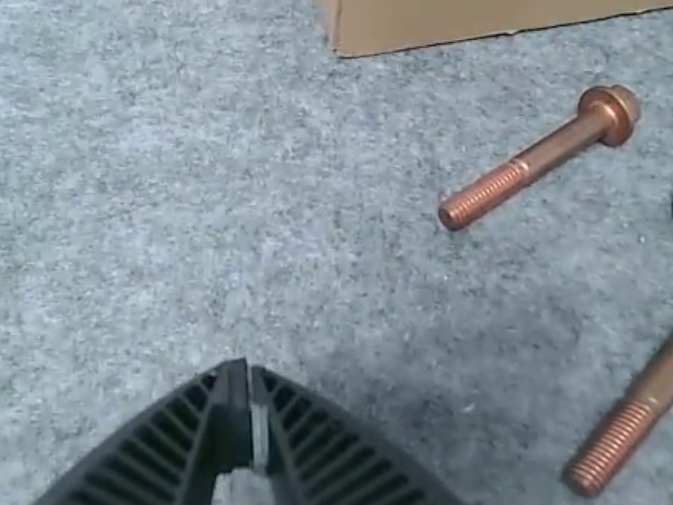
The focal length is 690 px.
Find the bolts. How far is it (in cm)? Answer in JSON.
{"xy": [541, 159], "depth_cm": 21.6}
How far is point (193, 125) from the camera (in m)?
0.233
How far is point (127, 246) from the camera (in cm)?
20.8
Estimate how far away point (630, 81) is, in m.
0.247
